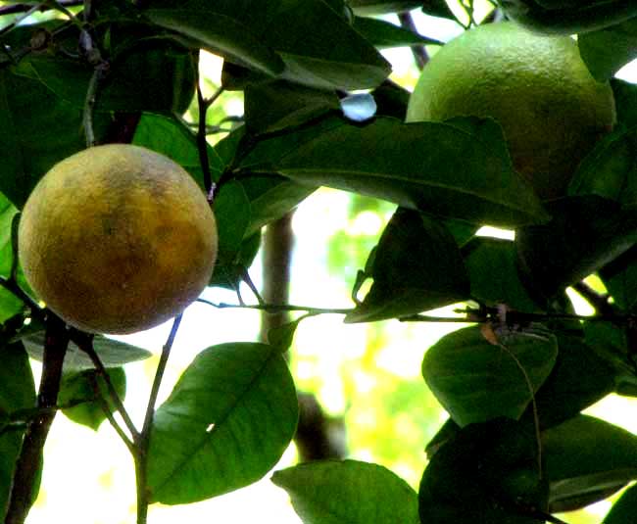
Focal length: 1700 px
How much distance separates the camera from the orange fruit @ [118, 238]?
(A) 610 mm
(B) 885 mm
Answer: (A)
How wide is the thin twig @ [103, 373], so I know how far to open the claw? Measure in mm.
Answer: 4 mm
How much length does the leaf @ [408, 167] have?
(A) 114 mm
(B) 61 mm
Answer: (A)
Tell me how wide the citrus fruit on tree @ [520, 98] is.
(A) 40 mm
(B) 79 mm
Answer: (B)
Determine whether the orange fruit @ [118, 238] is narrower than 100 mm.
(A) Yes
(B) No
Answer: (A)
How long would a straight line from the thin twig @ [103, 373] to the citrus fruit on tree @ [520, 98] be?
(A) 98 mm
(B) 46 mm
(C) 451 mm
(D) 210 mm
Answer: (D)
Find the distance between the citrus fruit on tree @ [520, 98] and the camera.
(A) 720 mm
(B) 1242 mm
Answer: (A)
